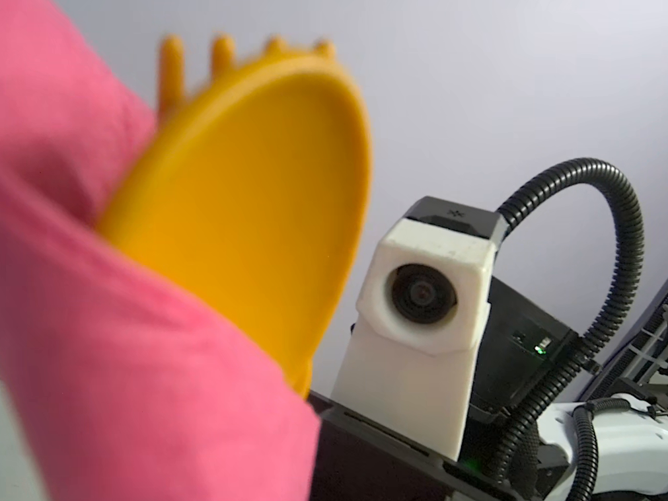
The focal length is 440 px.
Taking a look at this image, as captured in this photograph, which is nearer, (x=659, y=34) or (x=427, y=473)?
(x=427, y=473)

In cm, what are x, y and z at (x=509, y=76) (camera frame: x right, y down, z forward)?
(20.0, -19.1, 60.9)

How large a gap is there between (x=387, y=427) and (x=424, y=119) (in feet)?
1.642

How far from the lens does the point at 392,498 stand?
0.504ft

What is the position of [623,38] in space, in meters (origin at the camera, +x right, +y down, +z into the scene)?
(0.317, -0.220, 0.607)

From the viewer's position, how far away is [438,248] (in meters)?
0.139

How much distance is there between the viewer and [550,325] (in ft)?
0.742

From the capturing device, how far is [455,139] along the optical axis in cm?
62.5

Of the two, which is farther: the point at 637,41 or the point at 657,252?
the point at 657,252

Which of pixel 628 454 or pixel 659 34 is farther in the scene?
pixel 659 34

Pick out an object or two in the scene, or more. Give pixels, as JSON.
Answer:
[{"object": "round spoon", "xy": [244, 215]}, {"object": "fork", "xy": [222, 53]}]

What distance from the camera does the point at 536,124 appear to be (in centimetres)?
62.6

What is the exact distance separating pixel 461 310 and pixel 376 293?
0.081ft

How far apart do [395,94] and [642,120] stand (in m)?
0.292

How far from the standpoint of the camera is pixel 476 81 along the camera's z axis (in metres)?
0.609

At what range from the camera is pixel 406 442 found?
0.168m

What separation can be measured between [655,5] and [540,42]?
0.382 ft

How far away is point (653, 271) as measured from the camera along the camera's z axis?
0.685m
